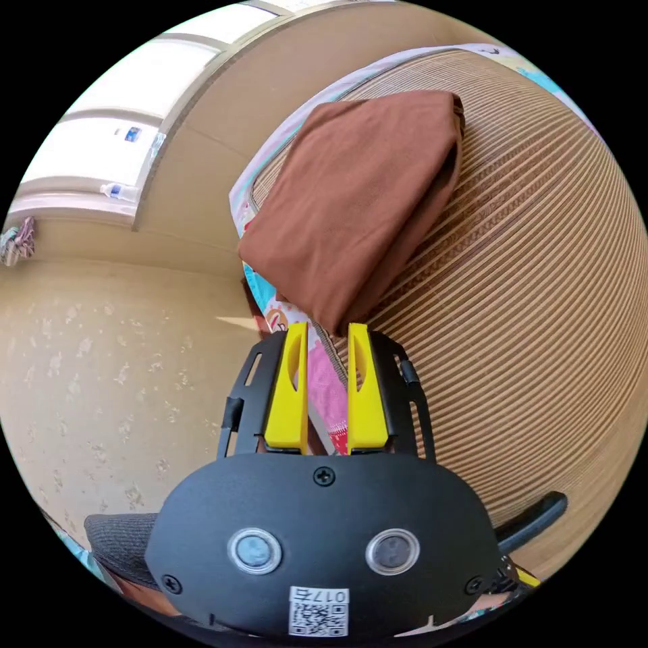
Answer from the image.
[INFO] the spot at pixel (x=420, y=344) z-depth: 6 inches
